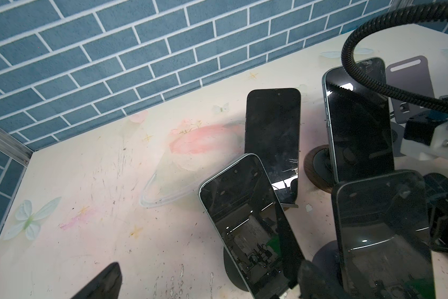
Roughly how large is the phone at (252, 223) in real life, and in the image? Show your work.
Physical size ≈ 14.6 cm
Opposite edges: (224, 169), (286, 290)
Size in the image = √((286 - 224)² + (290 - 169)²) = 136 px
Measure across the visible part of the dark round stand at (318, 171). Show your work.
Physical size ≈ 7.3 cm
Opposite edges: (314, 148), (321, 189)
Size in the image = √((321 - 314)² + (189 - 148)²) = 42 px
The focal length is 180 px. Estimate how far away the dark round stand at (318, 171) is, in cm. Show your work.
Distance from the camera = focal length · physical size / size in the image = 180 · 7.3 / 42 = 31.3 cm
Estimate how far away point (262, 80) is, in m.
0.484
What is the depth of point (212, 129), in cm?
42.0
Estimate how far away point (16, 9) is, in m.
0.342
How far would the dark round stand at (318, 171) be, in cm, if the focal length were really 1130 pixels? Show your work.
Distance from the camera = focal length · physical size / size in the image = 1130 · 7.3 / 42 = 196.4 cm
